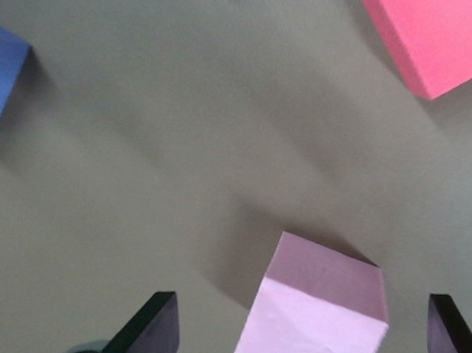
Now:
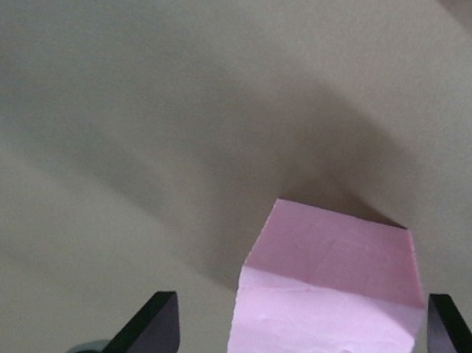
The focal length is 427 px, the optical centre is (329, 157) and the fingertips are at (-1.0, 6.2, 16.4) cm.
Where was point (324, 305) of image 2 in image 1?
[317, 312]
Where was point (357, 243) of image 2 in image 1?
[342, 272]
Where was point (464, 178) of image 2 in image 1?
[425, 234]
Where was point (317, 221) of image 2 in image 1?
[314, 252]
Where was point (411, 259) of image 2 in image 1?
[379, 288]
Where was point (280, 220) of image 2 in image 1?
[287, 248]
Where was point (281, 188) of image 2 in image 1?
[286, 224]
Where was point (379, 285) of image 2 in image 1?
[356, 303]
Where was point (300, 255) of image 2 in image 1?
[302, 275]
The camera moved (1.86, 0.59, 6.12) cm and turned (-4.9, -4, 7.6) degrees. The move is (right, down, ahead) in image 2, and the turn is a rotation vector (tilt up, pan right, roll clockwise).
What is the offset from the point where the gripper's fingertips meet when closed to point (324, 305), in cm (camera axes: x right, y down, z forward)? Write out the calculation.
Same point in image 1: (317, 312)
Lens distortion: small
Without the rotation = (317, 312) rotated by (4.9, 4, -7.6) degrees = (364, 270)
Shift in x = 364 - 324 = 40 px
Pixels from centre = 364 - 329 = 35 px
Depth = (focal length * move right - pixels from centre * move ahead) / shift = (427 * 1.86 - 35 * 6.12) / 40 = (794.22 - 214.2) / 40 = 580.02 / 40 = 14.5 cm
Right of the camera = (x - centre x) * depth / focal length = (324 - 329) * 14.5 / 427 = -0.2 cm
Down from the camera = (y - centre y) * depth / focal length = (305 - 157) * 14.5 / 427 = 5.0 cm
From the fingertips = (right, down, depth) - fingertips = (-0.2, 5.0, 14.5) - (-1.0, 6.2, 16.4) = (0.8, -1.2, -1.9) cm
Is that point where the fingertips would close? maybe
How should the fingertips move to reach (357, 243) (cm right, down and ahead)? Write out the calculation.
Same point in image 1: (342, 272)
Lens distortion: small
Without the rotation = (342, 272) rotated by (4.9, 4, -7.6) degrees = (384, 230)
Shift in x = 384 - 357 = 27 px
Pixels from centre = 384 - 329 = 55 px
Depth = (focal length * move right - pixels from centre * move ahead) / shift = (427 * 1.86 - 55 * 6.12) / 27 = (794.22 - 336.6) / 27 = 457.62 / 27 = 16.9 cm
Right of the camera = (x - centre x) * depth / focal length = (357 - 329) * 16.9 / 427 = 1.1 cm
Down from the camera = (y - centre y) * depth / focal length = (243 - 157) * 16.9 / 427 = 3.4 cm
From the fingertips = (right, down, depth) - fingertips = (1.1, 3.4, 16.9) - (-1.0, 6.2, 16.4) = (2.1, -2.8, 0.5) cm
Is that point where the fingertips would close? no
